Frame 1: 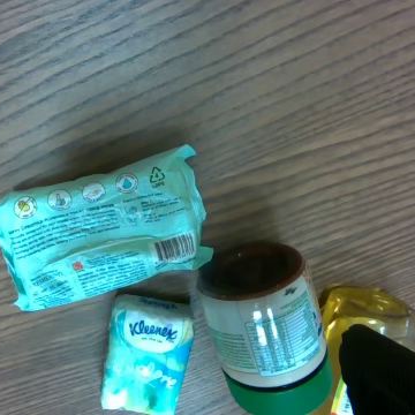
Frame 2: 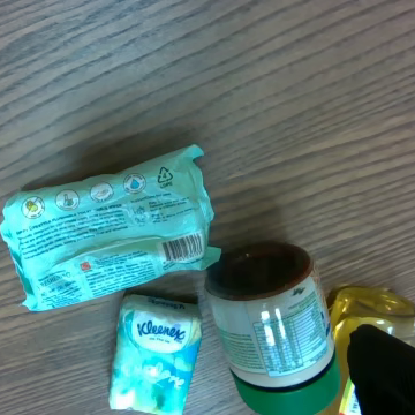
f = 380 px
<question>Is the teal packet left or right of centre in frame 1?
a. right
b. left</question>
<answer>b</answer>
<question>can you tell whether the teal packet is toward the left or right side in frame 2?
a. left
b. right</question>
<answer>a</answer>
